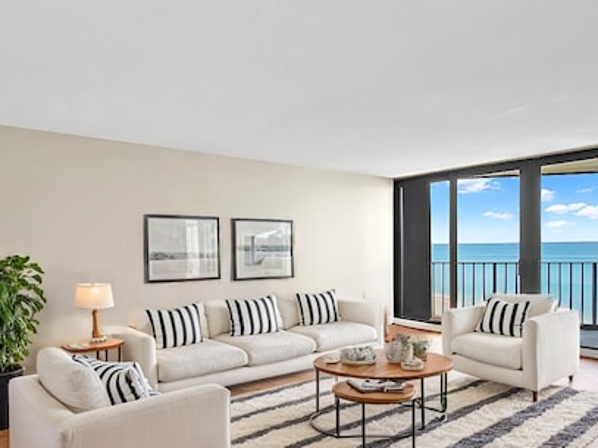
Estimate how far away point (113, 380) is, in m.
2.330
